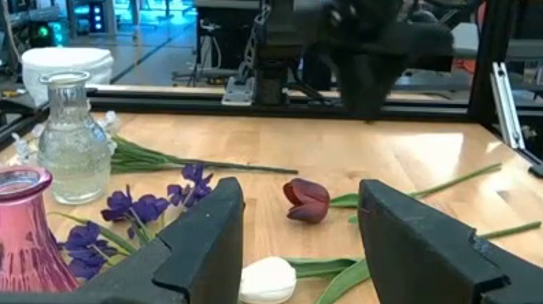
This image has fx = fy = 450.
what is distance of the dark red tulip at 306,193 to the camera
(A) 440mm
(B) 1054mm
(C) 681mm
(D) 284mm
(A) 440mm
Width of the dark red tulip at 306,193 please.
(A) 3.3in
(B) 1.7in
(B) 1.7in
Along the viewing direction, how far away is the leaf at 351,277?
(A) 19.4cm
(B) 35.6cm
(B) 35.6cm
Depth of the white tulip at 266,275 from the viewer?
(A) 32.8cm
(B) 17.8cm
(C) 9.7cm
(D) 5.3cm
(A) 32.8cm
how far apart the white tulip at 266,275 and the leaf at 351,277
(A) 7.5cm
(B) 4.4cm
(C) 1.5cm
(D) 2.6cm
(A) 7.5cm
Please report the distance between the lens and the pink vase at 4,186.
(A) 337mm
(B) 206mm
(B) 206mm
